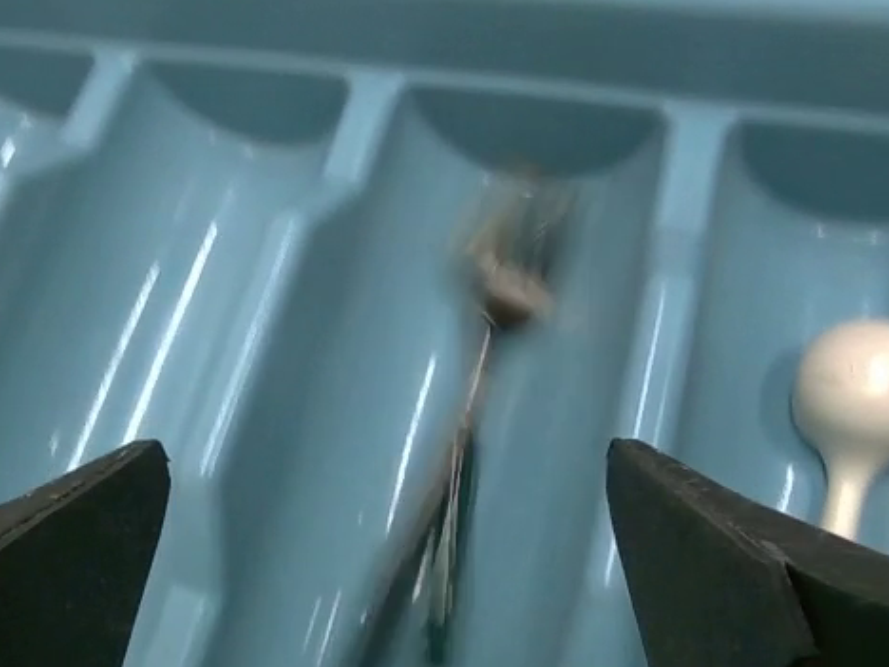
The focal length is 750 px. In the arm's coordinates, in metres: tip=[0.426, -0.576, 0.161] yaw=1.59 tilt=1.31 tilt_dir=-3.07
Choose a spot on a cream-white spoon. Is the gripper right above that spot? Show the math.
Cream-white spoon: at (870, 384)
Going straight down, the gripper lands at: (457, 560)
Error right in the picture ≈ 0.135 m
Error up in the picture ≈ 0.045 m
Picture right, in the arm's axes = (cos(yaw), sin(yaw)) = (cos(1.59), sin(1.59)) = (-0.019, 1.000)
Picture up, in the arm's axes = (-sin(yaw), cos(yaw)) = (-1.000, -0.019)
Move = error right × picture right + error up × picture up = 0.135 × (-0.019, 1.000) + 0.045 × (-1.000, -0.019) = (-0.048, 0.134) m
New position = tip + move = (0.426, -0.576) + (-0.048, 0.134) = (0.378, -0.442) m
Distance to move = √((-0.048)² + 0.134²) = 0.142 m
Lined up (within 0.02 m)? 0.142 ≥ 0.02, so no
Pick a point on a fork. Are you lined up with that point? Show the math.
Fork: at (466, 479)
Going straight down, the gripper lands at: (457, 560)
Error right in the picture ≈ 0.005 m
Error up in the picture ≈ 0.029 m
Picture right, in the arm's axes = (cos(yaw), sin(yaw)) = (cos(1.59), sin(1.59)) = (-0.019, 1.000)
Picture up, in the arm's axes = (-sin(yaw), cos(yaw)) = (-1.000, -0.019)
Move = error right × picture right + error up × picture up = 0.005 × (-0.019, 1.000) + 0.029 × (-1.000, -0.019) = (-0.029, 0.004) m
New position = tip + move = (0.426, -0.576) + (-0.029, 0.004) = (0.397, -0.572) m
Distance to move = √((-0.029)² + 0.004²) = 0.029 m
Lined up (within 0.02 m)? 0.029 ≥ 0.02, so no
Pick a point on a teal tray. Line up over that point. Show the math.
Teal tray: at (690, 156)
Going straight down, the gripper lands at: (457, 560)
Error right in the picture ≈ 0.089 m
Error up in the picture ≈ 0.121 m
Picture right, in the arm's axes = (cos(yaw), sin(yaw)) = (cos(1.59), sin(1.59)) = (-0.019, 1.000)
Picture up, in the arm's axes = (-sin(yaw), cos(yaw)) = (-1.000, -0.019)
Move = error right × picture right + error up × picture up = 0.089 × (-0.019, 1.000) + 0.121 × (-1.000, -0.019) = (-0.123, 0.087) m
New position = tip + move = (0.426, -0.576) + (-0.123, 0.087) = (0.303, -0.489) m
Distance to move = √((-0.123)² + 0.087²) = 0.151 m
Lined up before the move (within 0.02 m)? 0.151 ≥ 0.02, so no
